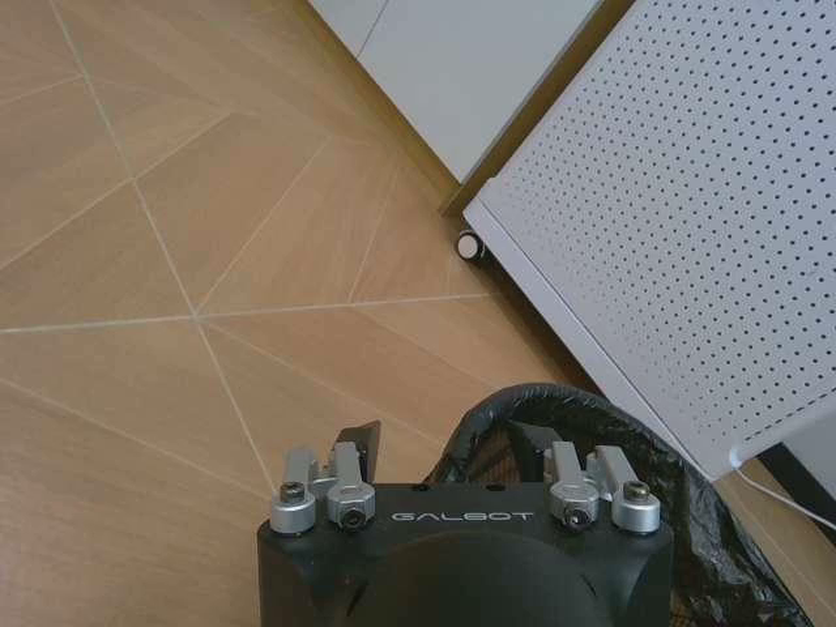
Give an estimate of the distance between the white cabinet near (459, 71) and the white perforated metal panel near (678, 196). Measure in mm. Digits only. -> 460
